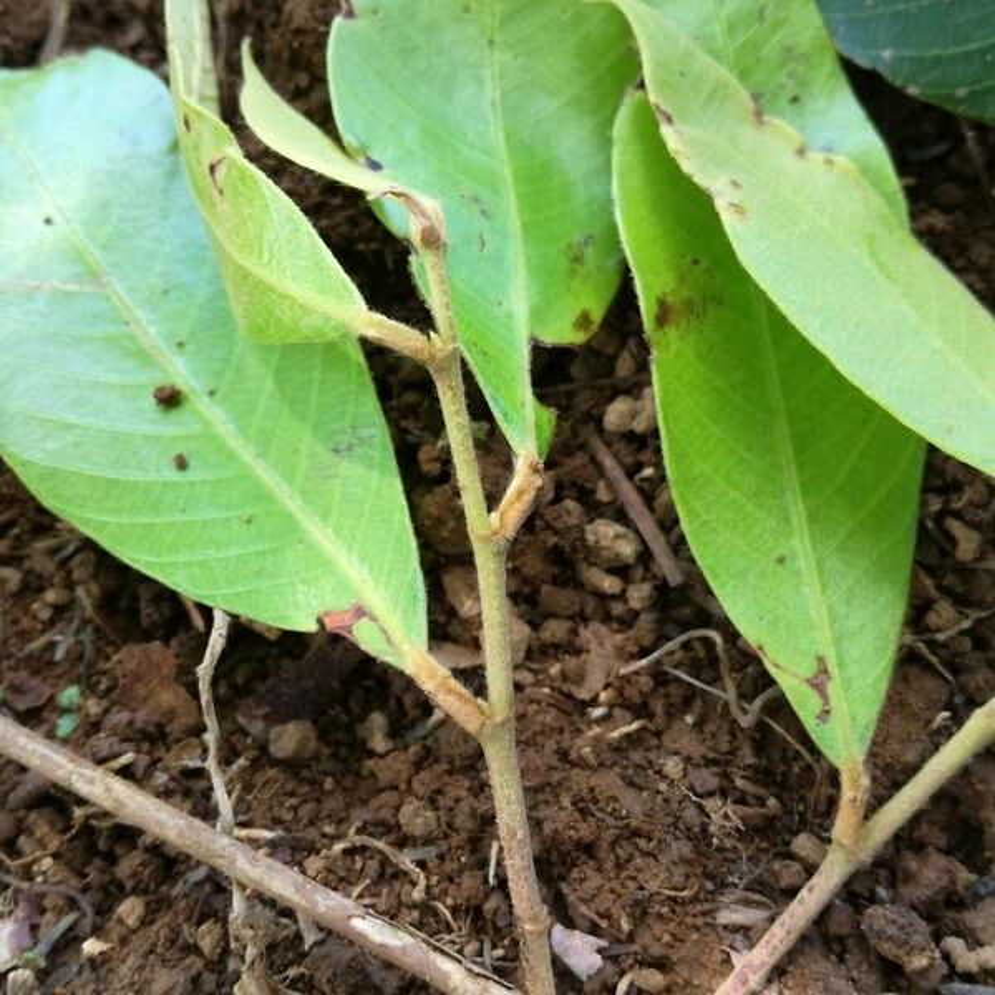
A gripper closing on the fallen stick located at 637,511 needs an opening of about 0.4 cm.
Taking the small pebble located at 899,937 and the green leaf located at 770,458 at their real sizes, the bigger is the green leaf.
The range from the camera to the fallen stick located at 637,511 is 35.5 cm.
